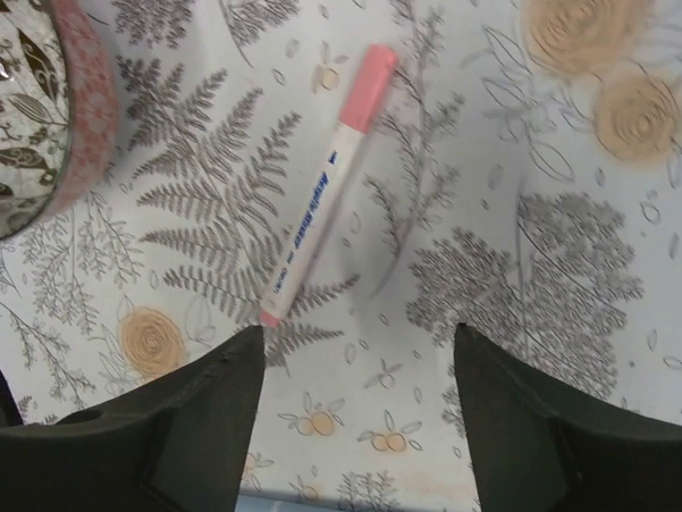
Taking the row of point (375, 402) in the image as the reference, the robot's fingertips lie above it.
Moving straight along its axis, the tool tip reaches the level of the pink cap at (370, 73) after 8.8 cm.
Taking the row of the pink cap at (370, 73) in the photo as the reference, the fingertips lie below it.
